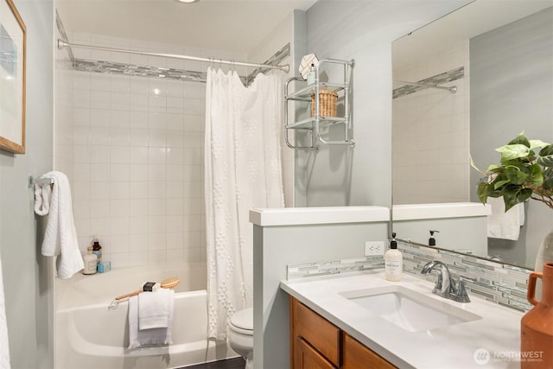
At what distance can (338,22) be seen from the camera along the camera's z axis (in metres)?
2.15

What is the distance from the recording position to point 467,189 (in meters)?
1.33

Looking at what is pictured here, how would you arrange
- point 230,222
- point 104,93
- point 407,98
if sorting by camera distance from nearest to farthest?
1. point 407,98
2. point 230,222
3. point 104,93

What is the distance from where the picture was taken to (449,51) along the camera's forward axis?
1402mm

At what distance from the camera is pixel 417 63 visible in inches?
61.7

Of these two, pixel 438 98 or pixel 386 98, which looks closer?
pixel 438 98

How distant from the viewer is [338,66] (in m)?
2.14

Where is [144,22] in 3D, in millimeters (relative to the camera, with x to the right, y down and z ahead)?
(-1045, -1281, 2783)

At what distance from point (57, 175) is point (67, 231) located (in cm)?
25

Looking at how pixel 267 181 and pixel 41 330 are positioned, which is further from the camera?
pixel 267 181

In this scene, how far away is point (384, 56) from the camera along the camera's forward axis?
1.78 meters

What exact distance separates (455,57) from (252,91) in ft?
4.66

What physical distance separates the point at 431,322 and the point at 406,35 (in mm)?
1255

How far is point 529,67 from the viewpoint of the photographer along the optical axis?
1123 mm

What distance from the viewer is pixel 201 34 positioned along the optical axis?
3.02 metres

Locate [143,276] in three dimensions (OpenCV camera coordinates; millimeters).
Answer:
(-1191, 817, 3133)

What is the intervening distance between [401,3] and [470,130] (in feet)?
2.53

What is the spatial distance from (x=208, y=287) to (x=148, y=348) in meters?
0.54

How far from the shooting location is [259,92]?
2.50 meters

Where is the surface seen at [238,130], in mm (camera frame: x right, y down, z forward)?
(-263, -366, 2398)

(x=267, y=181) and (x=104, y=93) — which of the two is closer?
(x=267, y=181)

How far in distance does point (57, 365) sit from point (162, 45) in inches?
106

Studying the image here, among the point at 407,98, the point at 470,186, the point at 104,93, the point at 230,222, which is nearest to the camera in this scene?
the point at 470,186
